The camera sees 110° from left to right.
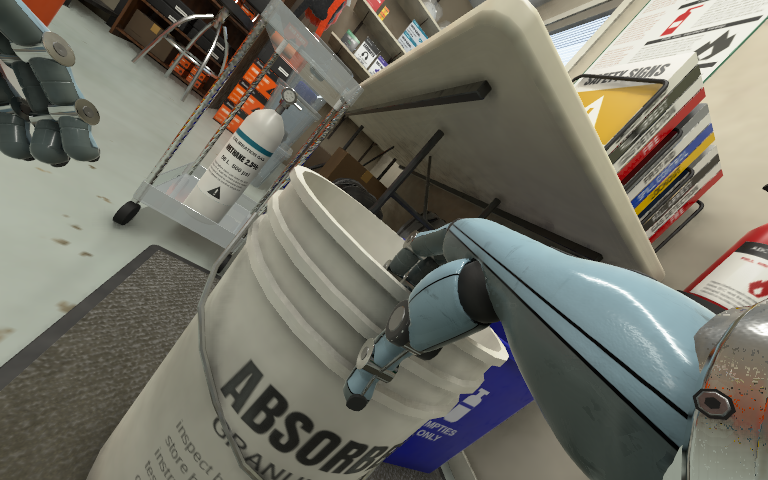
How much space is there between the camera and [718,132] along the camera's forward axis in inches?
30.56

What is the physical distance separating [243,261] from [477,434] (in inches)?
27.77

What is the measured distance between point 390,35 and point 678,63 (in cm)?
239.4

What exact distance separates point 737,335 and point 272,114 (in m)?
0.814

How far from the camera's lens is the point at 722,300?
50.8 centimetres

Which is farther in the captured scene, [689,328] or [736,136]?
[736,136]

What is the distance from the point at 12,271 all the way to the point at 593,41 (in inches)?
87.40

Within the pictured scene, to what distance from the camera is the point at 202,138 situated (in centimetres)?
160.2

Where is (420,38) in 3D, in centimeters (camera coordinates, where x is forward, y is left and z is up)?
(245.7, -33.0, 182.4)

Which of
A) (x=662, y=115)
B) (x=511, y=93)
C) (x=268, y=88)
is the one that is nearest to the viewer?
(x=511, y=93)

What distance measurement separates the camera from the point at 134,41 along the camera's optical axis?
2123 millimetres

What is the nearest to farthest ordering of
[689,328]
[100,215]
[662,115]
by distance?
[689,328]
[662,115]
[100,215]

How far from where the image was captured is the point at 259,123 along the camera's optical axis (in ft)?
2.237

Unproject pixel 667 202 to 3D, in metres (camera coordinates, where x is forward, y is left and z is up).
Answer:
(0.648, -0.676, 0.089)

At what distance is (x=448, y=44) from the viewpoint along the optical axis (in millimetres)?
446

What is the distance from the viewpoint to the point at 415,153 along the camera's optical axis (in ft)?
4.446

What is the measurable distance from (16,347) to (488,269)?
23.24 inches

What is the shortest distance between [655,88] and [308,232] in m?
0.720

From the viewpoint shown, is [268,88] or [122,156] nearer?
[122,156]

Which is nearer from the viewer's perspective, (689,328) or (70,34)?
(689,328)

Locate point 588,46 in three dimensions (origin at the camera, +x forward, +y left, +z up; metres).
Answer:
(1.421, -1.071, 1.013)

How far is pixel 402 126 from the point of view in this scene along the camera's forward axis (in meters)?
1.103

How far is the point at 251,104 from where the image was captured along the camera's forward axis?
2.225 meters
